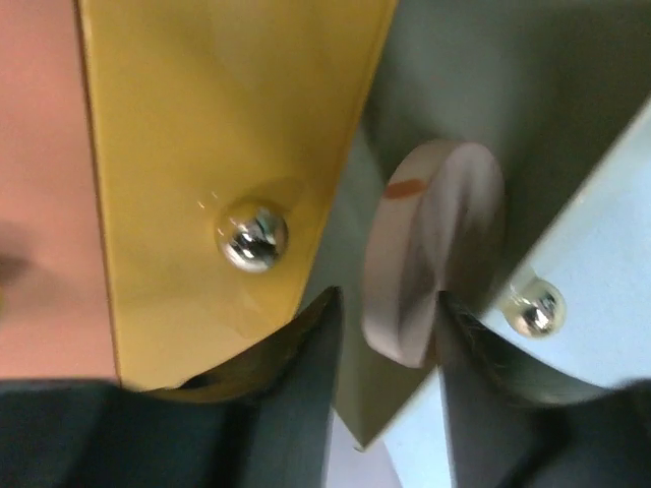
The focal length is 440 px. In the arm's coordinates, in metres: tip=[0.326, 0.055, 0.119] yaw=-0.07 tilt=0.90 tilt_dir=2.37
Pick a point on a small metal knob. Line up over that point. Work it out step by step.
Small metal knob: at (252, 236)
Spot straight below the gripper: (532, 226)
Gap right in the picture ≈ -0.025 m
Gap up in the picture ≈ 0.024 m, ignoring height (the point only appears below the landing spot because of the viewpoint)
Picture right, in the arm's axes = (cos(yaw), sin(yaw)) = (cos(-0.07), sin(-0.07)) = (0.998, -0.070)
Picture up, in the arm's axes = (-sin(yaw), cos(yaw)) = (0.070, 0.998)
Move = gap right × picture right + gap up × picture up = -0.025 × (0.998, -0.070) + 0.024 × (0.070, 0.998) = (-0.023, 0.026) m
Goal = tip + move = (0.326, 0.055) + (-0.023, 0.026) = (0.303, 0.081) m
Distance to move = √((-0.023)² + 0.026²) = 0.035 m
Lined up before moving (within 0.02 m)? 0.035 ≥ 0.02, so no
